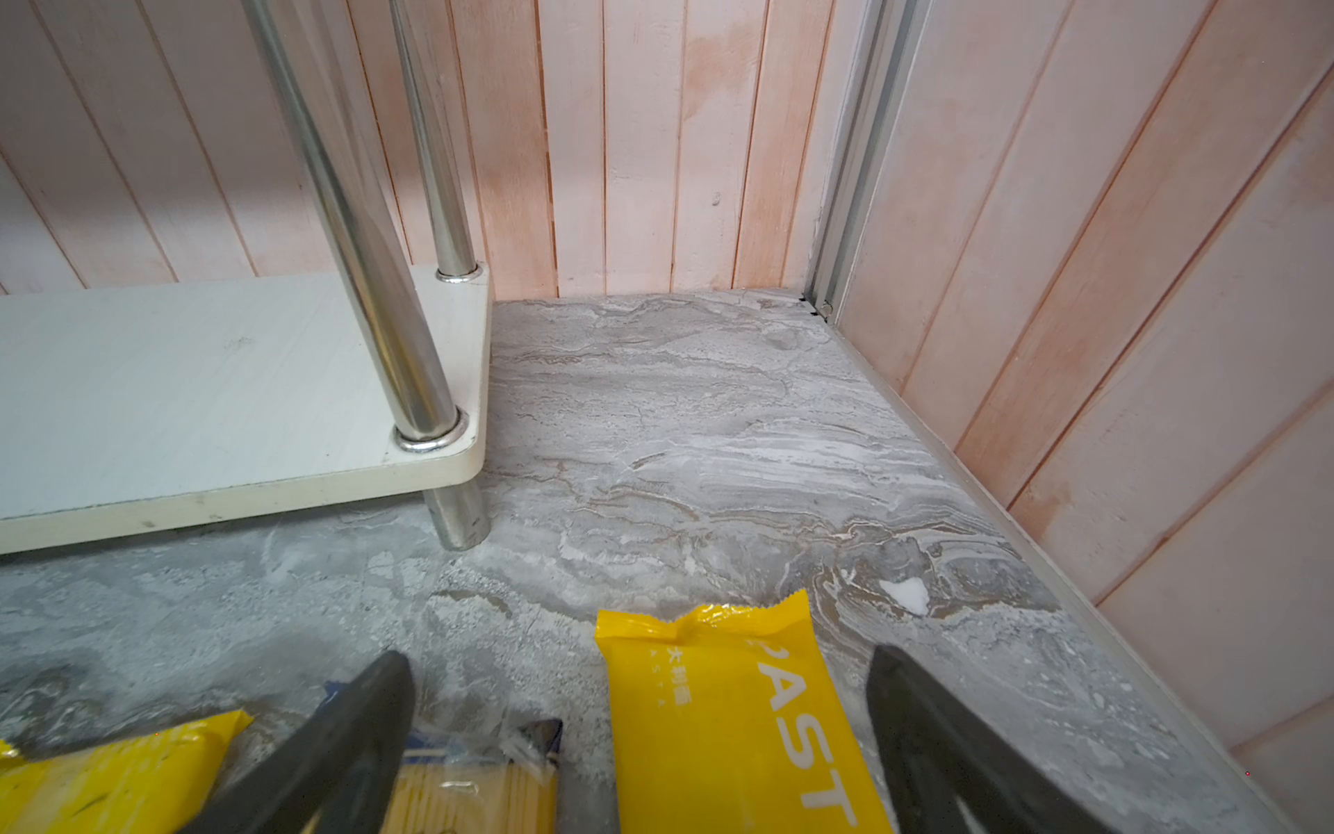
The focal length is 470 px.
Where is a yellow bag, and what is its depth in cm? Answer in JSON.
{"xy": [738, 754], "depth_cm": 14.7}
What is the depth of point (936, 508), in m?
0.258
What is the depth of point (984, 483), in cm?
33.7
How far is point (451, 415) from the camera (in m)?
0.198
